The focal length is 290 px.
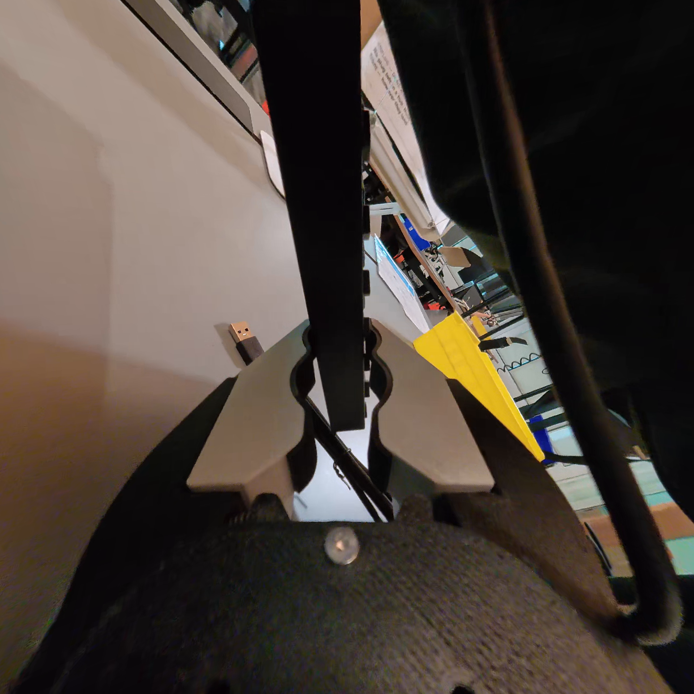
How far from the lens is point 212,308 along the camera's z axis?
0.187 m

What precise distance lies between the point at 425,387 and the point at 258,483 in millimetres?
54

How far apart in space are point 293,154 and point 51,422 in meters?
0.118

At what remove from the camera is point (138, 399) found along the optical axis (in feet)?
0.411

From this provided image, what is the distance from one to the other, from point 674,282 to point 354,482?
119mm

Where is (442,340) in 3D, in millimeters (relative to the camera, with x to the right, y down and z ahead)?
(179, -13, 547)

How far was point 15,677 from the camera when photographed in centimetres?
7.2

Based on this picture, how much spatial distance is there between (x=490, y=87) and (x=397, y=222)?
277.2cm

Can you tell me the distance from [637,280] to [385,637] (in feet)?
0.288

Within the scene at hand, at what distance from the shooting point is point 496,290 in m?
1.402

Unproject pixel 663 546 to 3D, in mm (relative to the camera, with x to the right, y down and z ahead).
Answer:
(49, 31, 45)

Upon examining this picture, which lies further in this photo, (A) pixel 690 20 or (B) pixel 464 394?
(B) pixel 464 394

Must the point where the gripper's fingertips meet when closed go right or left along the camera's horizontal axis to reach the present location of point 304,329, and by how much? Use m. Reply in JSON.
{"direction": "left", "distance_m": 0.018}

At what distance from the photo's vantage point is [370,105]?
322mm

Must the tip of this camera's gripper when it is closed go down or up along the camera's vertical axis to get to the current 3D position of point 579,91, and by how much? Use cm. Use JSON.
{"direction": "up", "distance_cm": 3.4}

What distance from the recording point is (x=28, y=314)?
0.358 feet

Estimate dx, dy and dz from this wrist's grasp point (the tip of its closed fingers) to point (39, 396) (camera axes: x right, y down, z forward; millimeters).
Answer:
(-106, 31, -52)

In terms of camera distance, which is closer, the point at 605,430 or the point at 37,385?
the point at 605,430

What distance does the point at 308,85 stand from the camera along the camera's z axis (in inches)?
2.37

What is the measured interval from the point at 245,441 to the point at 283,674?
0.142 ft

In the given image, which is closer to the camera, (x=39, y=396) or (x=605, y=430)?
(x=605, y=430)

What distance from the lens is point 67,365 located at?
0.111 m

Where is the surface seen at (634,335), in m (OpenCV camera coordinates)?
(0.074, -0.003, 0.075)

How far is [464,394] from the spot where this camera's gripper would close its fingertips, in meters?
0.079

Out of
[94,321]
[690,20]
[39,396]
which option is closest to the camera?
[690,20]

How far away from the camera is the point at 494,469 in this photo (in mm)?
67

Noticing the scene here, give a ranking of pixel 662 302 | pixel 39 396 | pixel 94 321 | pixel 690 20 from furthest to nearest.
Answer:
1. pixel 94 321
2. pixel 39 396
3. pixel 662 302
4. pixel 690 20
